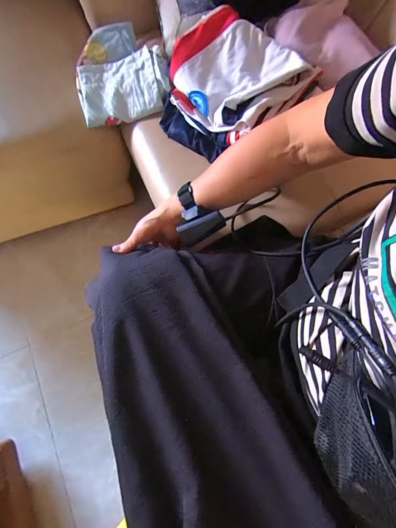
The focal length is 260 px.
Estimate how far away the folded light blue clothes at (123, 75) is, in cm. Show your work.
Opposite edges: (119, 22), (119, 124)
Real span: about 21.5 cm
Apparent span = 124 - 22 = 102 px
Distance = focal length * real span / apparent span = 260 * 21.5 / 102 = 54.8 cm
